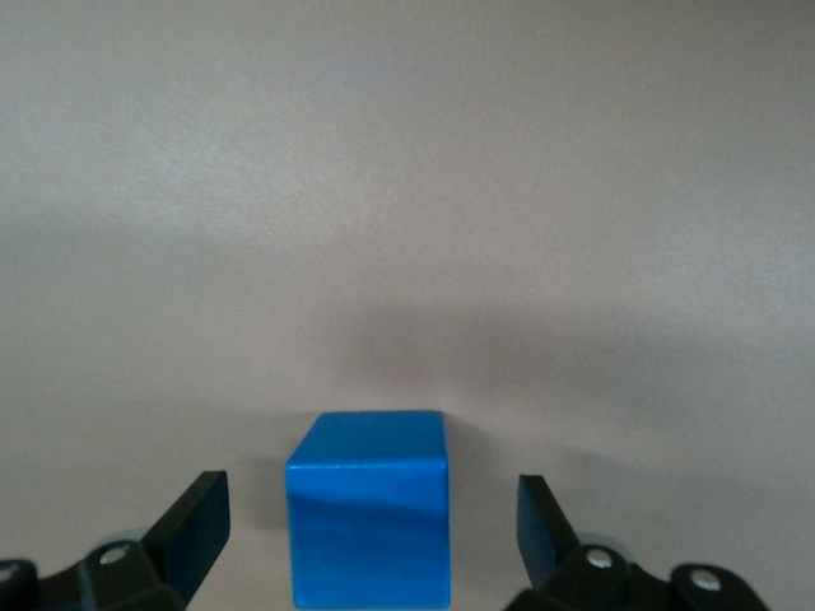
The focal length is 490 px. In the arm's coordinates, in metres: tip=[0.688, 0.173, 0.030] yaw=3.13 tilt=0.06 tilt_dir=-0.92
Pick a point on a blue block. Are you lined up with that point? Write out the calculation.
Blue block: at (366, 474)
Where the gripper would land: (378, 486)
Error right in the picture ≈ -0.002 m
Error up in the picture ≈ 0.011 m
Picture right, in the arm's axes = (cos(yaw), sin(yaw)) = (cos(3.13), sin(3.13)) = (-1.000, 0.012)
Picture up, in the arm's axes = (-sin(yaw), cos(yaw)) = (-0.012, -1.000)
Move = error right × picture right + error up × picture up = -0.002 × (-1.000, 0.012) + 0.011 × (-0.012, -1.000) = (0.002, -0.011) m
Target = tip + move = (0.688, 0.173) + (0.002, -0.011) = (0.690, 0.162) m
Length of the move = √(0.002² + (-0.011)²) = 0.011 m
Lined up (within 0.02 m)? 0.011 < 0.02, so yes
